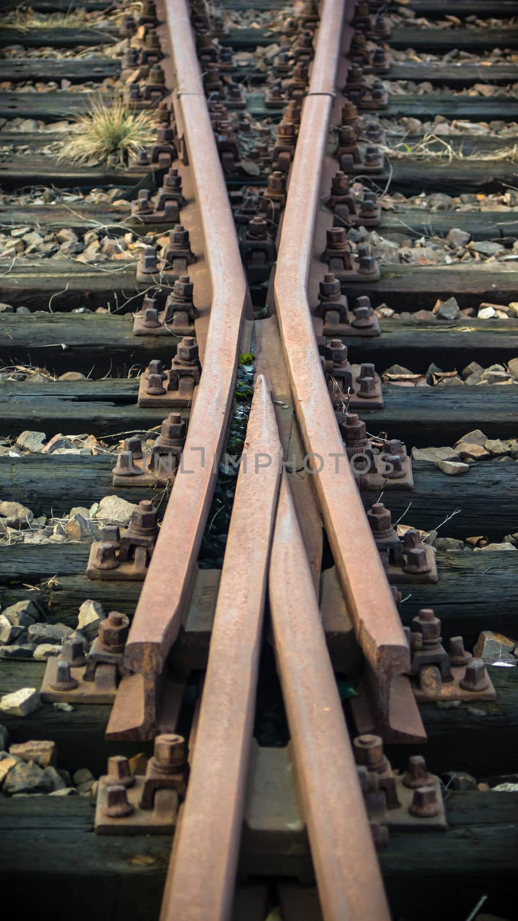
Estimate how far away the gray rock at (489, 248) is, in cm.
470.3
